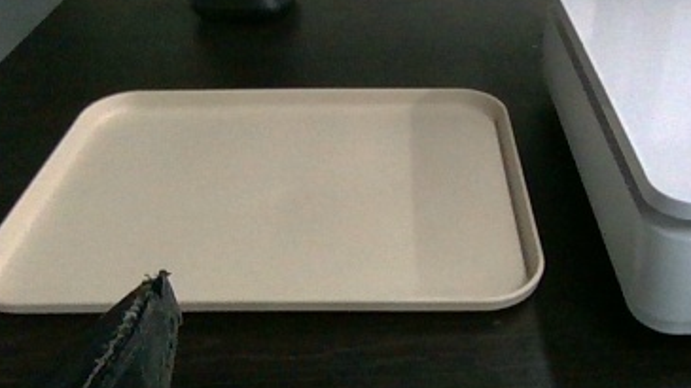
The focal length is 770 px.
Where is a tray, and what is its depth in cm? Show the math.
Pixel: (273, 197)
Edge pixels: (17, 201), (526, 198)
Span in the image = √((526 - 17)² + (201 - 198)²) = 509 px
True span ≈ 30.3 cm
Distance = focal length × true span / span in the image = 770 × 30.3 / 509 = 45.8 cm
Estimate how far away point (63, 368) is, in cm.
8.0
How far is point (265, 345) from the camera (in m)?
0.38
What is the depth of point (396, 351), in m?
0.37
